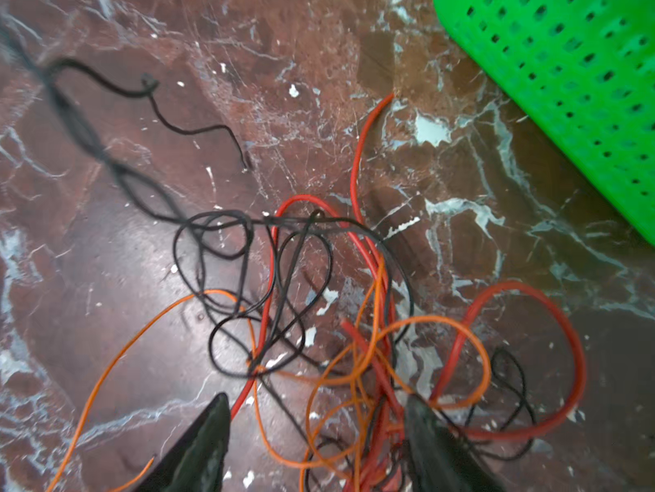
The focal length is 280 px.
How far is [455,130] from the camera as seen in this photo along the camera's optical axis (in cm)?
15.4

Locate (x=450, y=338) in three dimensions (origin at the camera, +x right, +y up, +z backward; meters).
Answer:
(0.066, -0.047, -0.152)

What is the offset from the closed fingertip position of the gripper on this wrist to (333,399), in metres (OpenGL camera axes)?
(0.009, -0.027, -0.058)

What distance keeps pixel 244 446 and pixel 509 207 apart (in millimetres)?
190

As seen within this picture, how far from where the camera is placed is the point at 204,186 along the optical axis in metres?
0.153

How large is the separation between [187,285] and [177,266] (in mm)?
12

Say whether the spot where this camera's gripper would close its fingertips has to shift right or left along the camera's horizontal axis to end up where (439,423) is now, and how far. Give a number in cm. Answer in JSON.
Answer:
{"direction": "right", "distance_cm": 3.7}

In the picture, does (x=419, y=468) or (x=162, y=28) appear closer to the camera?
(x=419, y=468)

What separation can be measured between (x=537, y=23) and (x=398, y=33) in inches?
2.85

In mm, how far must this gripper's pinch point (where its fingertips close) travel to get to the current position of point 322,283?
67

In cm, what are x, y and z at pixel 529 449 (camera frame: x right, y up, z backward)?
(10.7, -10.1, -15.2)

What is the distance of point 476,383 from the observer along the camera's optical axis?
0.152m

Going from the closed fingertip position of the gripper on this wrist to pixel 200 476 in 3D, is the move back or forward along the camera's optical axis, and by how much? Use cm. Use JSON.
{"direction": "back", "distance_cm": 2.6}

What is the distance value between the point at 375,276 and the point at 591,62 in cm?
10.9

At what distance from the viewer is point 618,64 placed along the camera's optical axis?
92 mm

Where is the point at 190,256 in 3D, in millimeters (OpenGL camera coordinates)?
(-78, -6, -152)

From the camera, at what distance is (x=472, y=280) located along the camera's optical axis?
6.02 inches

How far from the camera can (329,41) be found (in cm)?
15.4

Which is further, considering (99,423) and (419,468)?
(99,423)

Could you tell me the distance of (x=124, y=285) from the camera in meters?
0.152

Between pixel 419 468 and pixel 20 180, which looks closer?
pixel 419 468

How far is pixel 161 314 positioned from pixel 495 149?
0.203 meters

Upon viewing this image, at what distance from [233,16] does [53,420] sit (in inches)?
9.45

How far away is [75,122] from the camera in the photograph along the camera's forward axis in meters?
0.153

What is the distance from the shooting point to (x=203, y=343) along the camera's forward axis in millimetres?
152
